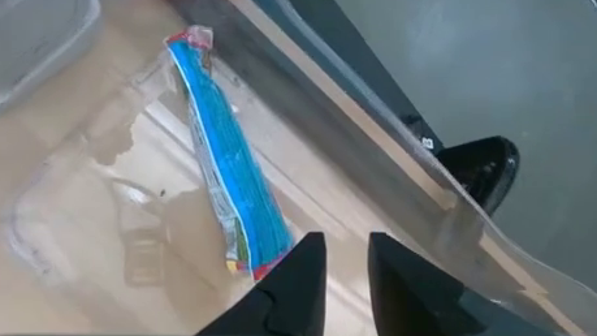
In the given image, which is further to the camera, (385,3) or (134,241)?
(385,3)

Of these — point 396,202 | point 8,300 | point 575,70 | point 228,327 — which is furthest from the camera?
point 575,70

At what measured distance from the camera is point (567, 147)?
1.336 m

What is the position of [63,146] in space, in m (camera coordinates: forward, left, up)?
(0.214, 0.120, 0.011)

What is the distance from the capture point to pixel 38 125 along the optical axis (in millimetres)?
213

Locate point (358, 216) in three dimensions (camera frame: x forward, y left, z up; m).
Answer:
(0.244, -0.035, -0.029)

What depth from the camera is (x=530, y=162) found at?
1.300 metres

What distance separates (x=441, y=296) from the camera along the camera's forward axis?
0.234 ft

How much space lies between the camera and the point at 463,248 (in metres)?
0.241

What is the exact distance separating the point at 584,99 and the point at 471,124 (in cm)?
44.0

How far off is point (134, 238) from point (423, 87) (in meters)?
1.153

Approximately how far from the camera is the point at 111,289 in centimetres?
21.1

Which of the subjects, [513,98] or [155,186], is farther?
[513,98]

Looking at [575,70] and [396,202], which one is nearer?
[396,202]

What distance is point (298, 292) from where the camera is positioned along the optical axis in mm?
72

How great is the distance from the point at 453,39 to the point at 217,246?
1.254 meters

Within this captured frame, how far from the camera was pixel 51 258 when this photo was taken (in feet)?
0.678

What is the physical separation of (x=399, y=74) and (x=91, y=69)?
3.631ft

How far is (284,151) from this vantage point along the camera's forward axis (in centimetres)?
23.9

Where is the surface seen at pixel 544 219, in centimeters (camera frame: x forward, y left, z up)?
(128.9, -76.6, -16.0)

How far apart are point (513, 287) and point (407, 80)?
1.061 meters

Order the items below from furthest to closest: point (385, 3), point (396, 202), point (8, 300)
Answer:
point (385, 3)
point (396, 202)
point (8, 300)

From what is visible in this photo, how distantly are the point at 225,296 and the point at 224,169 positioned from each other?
70 millimetres
